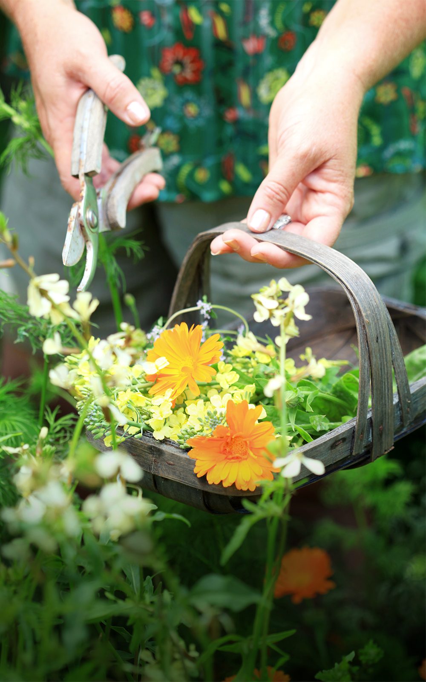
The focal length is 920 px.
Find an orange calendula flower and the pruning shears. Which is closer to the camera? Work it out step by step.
Orange calendula flower: pixel (235, 449), depth ≈ 57.4 cm
Pruning shears: pixel (111, 194), depth ≈ 74.3 cm
Depths: 57.4 < 74.3
Answer: orange calendula flower
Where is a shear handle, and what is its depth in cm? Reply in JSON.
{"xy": [90, 131], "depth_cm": 71.6}
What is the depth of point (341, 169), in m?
0.745
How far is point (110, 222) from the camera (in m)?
0.730
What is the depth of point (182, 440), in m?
0.598
